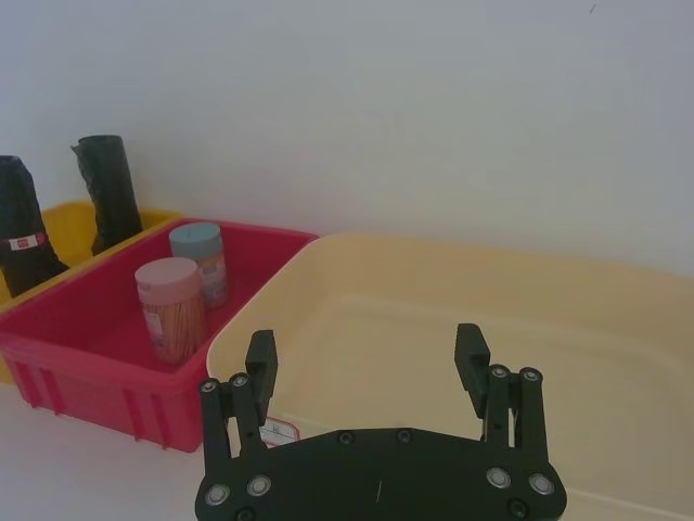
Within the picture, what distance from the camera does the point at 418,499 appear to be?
0.325ft

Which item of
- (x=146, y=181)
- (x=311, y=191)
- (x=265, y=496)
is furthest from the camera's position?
(x=146, y=181)

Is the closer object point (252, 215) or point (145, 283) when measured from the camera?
point (145, 283)

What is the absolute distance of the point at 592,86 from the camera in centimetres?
34.3

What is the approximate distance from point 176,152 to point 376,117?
0.238 m

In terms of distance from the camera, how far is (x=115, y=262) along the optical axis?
0.403 metres

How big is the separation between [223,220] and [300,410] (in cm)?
25.2

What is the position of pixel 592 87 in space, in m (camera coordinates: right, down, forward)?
(0.198, -0.141, 0.343)

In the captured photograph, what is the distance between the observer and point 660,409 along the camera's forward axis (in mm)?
328

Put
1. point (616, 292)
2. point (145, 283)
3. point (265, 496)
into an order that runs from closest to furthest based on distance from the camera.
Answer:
point (265, 496) < point (145, 283) < point (616, 292)

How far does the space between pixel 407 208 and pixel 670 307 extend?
247 mm

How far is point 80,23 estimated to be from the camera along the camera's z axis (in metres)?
0.450

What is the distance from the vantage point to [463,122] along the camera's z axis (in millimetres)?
382

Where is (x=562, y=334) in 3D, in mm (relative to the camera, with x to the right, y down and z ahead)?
(202, 70, 401)

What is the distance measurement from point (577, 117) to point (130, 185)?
44.8cm

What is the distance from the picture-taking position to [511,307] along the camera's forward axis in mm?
414

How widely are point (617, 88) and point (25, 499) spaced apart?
0.516m

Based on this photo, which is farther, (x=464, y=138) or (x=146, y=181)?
(x=146, y=181)

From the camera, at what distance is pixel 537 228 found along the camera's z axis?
0.403 m

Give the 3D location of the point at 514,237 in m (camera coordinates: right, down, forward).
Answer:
(0.160, -0.023, 0.412)

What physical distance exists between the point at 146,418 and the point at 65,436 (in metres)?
0.075

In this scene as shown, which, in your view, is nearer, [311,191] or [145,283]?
[145,283]

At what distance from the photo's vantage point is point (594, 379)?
35.6 centimetres
